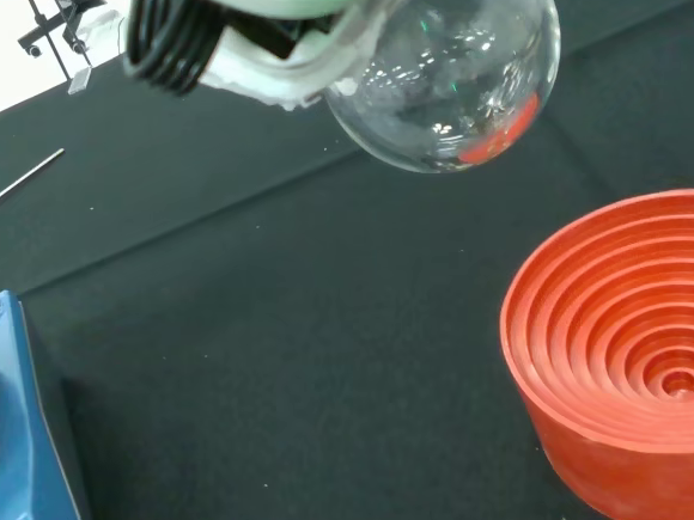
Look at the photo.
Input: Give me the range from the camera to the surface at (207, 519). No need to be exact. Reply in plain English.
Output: From the look of it, the surface at (207, 519) is 11 in from the camera.
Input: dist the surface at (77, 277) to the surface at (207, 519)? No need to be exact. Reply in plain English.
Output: The vector from the surface at (77, 277) to the surface at (207, 519) has a length of 9 in.
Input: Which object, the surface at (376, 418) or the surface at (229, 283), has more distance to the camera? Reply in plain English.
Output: Between the surface at (376, 418) and the surface at (229, 283), the greater distance from the camera belongs to the surface at (229, 283).
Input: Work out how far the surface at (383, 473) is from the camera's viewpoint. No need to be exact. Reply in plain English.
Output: Along the camera's viewing axis, the surface at (383, 473) is 10 in out.
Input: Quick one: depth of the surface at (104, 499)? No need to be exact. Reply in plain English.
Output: The distance from the camera to the surface at (104, 499) is 12 in.
